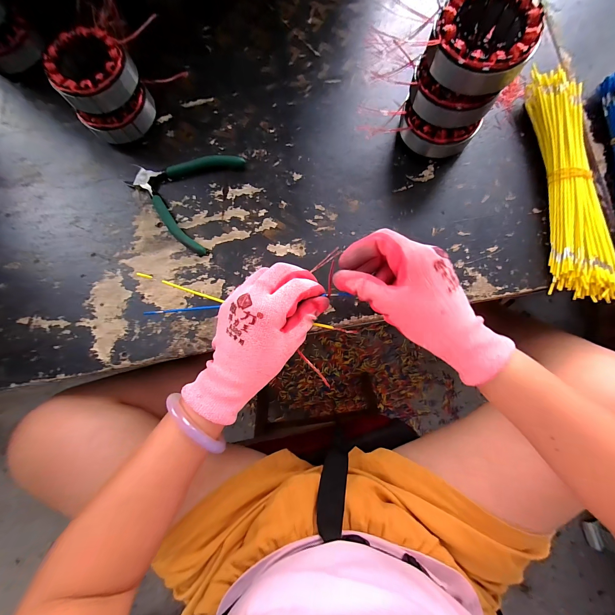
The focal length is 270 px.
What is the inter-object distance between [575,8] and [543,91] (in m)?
0.165

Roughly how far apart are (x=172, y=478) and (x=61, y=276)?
289mm

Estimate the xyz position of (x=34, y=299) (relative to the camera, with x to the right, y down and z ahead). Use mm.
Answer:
(-334, -10, 337)

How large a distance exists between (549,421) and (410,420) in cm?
69.8

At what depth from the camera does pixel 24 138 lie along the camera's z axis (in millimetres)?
369

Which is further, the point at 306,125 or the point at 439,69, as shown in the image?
the point at 306,125

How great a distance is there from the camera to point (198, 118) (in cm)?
36.6

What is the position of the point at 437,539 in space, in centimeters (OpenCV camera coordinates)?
(15.0, 26.9, 31.8)

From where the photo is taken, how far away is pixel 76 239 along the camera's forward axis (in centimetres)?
34.5

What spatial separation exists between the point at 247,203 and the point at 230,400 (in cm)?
23.9

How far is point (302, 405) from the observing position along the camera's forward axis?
0.843 meters

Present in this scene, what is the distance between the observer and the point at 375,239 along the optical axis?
233 millimetres

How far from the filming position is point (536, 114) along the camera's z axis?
32.1 cm

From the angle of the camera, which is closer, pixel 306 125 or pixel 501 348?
pixel 501 348

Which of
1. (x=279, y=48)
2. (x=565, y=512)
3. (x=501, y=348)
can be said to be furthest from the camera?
(x=279, y=48)

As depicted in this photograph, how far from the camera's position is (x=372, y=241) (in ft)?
0.771

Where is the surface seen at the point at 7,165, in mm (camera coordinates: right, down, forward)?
(-401, -189, 367)

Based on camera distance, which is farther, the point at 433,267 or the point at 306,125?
the point at 306,125

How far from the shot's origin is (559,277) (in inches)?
11.90

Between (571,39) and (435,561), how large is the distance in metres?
0.658

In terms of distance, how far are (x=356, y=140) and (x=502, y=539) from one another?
49.8 cm

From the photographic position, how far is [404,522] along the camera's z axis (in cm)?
31.8

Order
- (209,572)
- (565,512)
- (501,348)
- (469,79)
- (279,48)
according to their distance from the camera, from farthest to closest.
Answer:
1. (279,48)
2. (209,572)
3. (565,512)
4. (469,79)
5. (501,348)
